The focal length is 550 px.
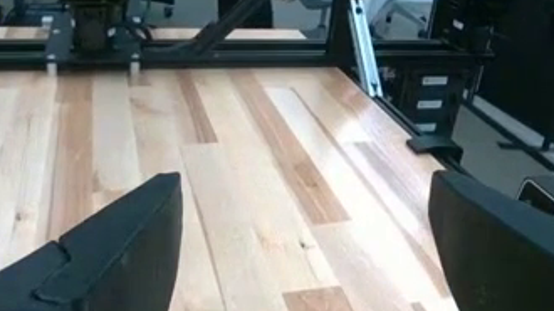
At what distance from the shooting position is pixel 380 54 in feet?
2.77

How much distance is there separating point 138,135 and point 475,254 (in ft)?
1.74

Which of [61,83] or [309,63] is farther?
[309,63]

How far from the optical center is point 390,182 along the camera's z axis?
56.1 cm

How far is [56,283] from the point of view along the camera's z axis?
6.3 cm

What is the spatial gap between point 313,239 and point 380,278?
0.06 meters

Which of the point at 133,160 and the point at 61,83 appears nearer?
the point at 133,160

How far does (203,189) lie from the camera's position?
514mm

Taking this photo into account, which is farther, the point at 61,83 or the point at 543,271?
the point at 61,83

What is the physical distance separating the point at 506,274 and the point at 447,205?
2.1 cm

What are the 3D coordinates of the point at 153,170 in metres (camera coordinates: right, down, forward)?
(-0.120, 0.014, 0.531)

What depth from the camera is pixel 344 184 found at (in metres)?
0.55

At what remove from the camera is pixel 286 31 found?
0.91m

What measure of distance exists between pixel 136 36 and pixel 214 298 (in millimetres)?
472

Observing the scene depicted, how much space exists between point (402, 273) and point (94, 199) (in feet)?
0.88

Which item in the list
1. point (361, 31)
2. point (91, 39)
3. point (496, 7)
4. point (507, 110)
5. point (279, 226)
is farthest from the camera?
point (507, 110)

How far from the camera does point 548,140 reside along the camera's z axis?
261.5 cm

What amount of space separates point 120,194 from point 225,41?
394mm

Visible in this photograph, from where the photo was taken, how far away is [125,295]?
0.245ft

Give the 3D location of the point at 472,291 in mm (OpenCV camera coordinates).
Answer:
(33, 22, 94)

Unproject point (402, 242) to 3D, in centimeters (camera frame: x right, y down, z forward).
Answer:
(10.6, 7.3, 47.6)

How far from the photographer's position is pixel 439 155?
623 millimetres

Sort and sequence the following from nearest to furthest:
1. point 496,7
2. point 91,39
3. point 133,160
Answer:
point 133,160 < point 91,39 < point 496,7
